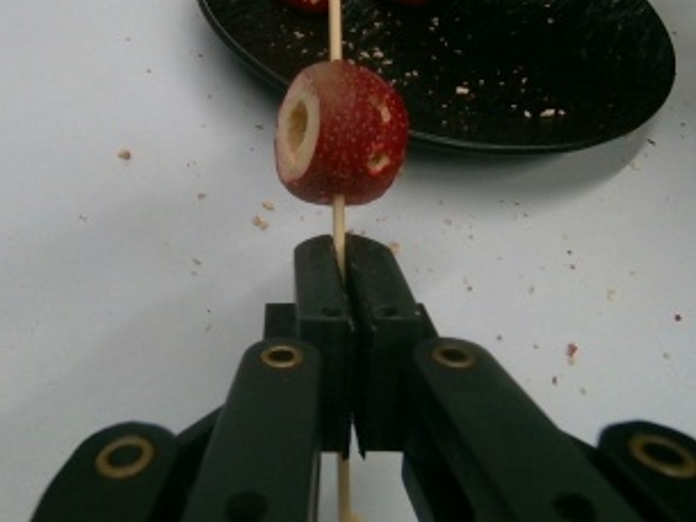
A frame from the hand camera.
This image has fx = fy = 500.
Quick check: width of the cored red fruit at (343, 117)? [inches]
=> approx. 0.9 in
